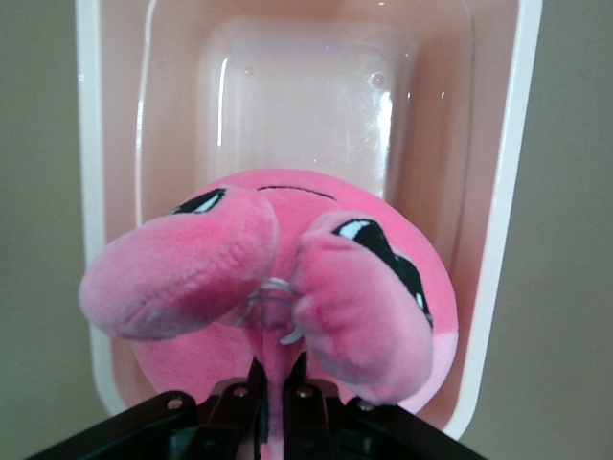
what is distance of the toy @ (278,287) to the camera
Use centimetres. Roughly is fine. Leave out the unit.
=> 13
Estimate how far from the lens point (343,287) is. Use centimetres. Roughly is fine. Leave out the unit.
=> 11
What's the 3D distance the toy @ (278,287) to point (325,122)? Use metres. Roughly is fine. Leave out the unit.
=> 0.24
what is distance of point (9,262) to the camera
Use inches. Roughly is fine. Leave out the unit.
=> 14
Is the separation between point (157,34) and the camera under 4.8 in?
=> no
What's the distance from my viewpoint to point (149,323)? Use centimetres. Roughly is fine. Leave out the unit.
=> 11
